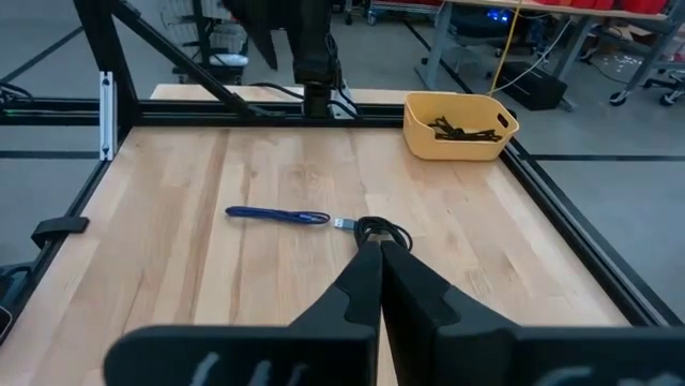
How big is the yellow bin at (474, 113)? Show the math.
Real span ≈ 21.1 cm
Opposite edges: (403, 125), (518, 128)
Span in the image = sqrt((518 - 403)^2 + (128 - 125)^2) = 115 px
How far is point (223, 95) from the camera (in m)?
0.643
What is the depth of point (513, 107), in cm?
276.3
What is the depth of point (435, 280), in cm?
7.6
